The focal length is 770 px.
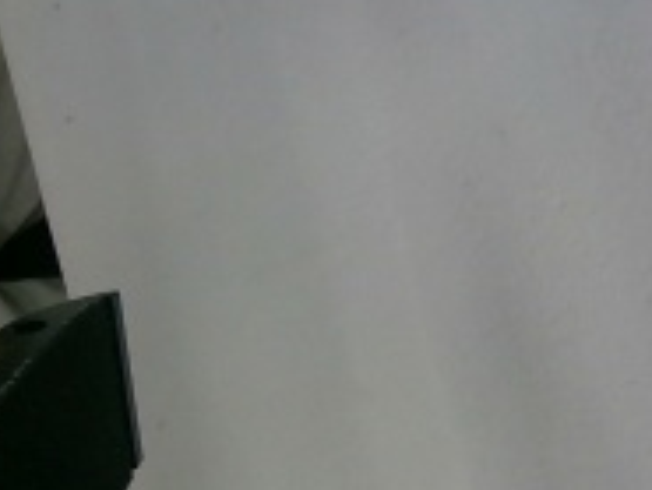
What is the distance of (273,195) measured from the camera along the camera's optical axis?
10.36 inches

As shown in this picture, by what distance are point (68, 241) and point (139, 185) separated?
3.1 cm

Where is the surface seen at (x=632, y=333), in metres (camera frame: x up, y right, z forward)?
(-0.028, 0.097, 0.234)

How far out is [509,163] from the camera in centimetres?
24.8

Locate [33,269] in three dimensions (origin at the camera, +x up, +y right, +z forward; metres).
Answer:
(-0.016, -0.186, 0.516)

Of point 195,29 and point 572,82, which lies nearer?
point 572,82

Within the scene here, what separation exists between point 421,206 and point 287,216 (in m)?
0.045

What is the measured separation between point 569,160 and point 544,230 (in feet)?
0.081

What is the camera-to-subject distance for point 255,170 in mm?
266

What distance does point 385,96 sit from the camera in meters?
0.260

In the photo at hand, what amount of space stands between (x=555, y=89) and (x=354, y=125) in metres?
0.068

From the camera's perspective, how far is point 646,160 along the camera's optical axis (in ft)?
0.786

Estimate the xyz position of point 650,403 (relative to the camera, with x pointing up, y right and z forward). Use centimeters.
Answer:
(-5.0, 10.2, 23.0)

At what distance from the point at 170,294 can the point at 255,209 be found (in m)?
0.040

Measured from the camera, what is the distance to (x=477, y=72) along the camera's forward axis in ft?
0.836

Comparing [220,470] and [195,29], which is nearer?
[220,470]

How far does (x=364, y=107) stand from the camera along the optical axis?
26.1 centimetres

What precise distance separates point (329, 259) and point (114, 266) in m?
0.075

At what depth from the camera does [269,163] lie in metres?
0.265

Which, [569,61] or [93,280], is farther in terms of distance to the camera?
[93,280]

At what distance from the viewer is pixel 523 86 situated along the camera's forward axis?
0.251 metres
